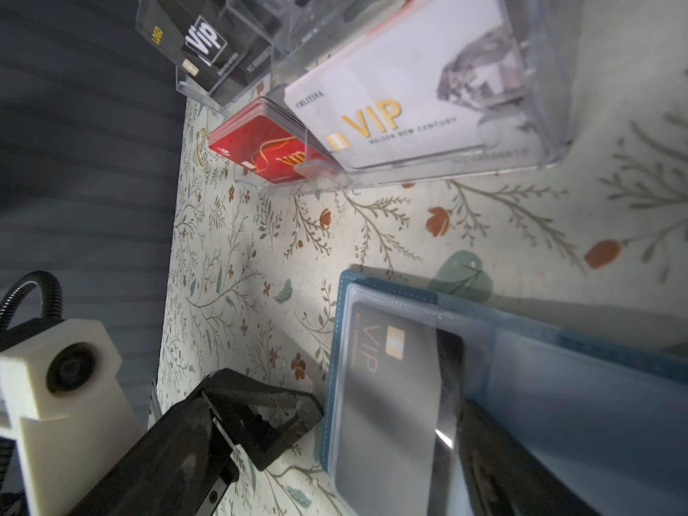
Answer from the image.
Say the depth of pixel (185, 234). Use inches. Answer in JSON.
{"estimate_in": 18.0}
In terms of distance from the camera, does pixel (354, 379) exceed pixel (85, 222)? Answer in JSON.
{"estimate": false}
i need the depth for pixel (643, 279)
Use inches. Answer in JSON.
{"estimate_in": 3.0}
What is the distance between the camera and pixel (666, 123)? Use inches. Answer in JSON.
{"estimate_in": 3.0}
How far is it from pixel (85, 97) over to pixel (317, 456)? Use inches. Answer in JSON.
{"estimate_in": 24.4}
Could you estimate how far pixel (317, 456) is from the camera? Use inches. Answer in JSON.
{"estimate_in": 6.8}
